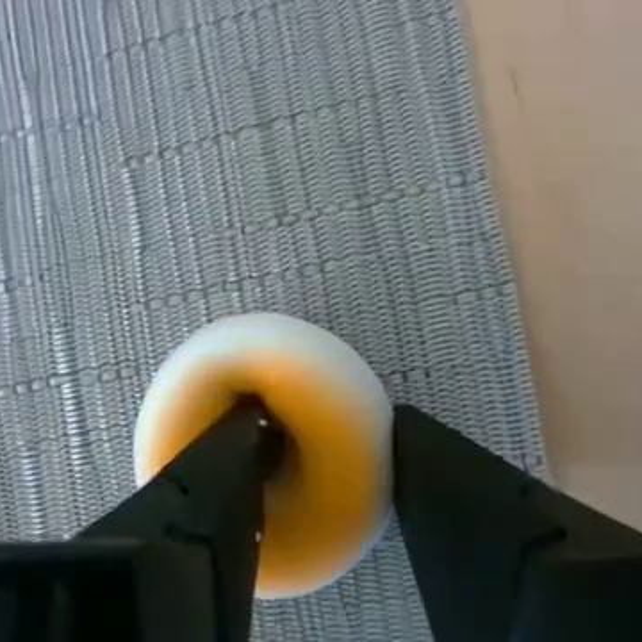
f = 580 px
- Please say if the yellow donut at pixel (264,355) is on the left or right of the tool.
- Left.
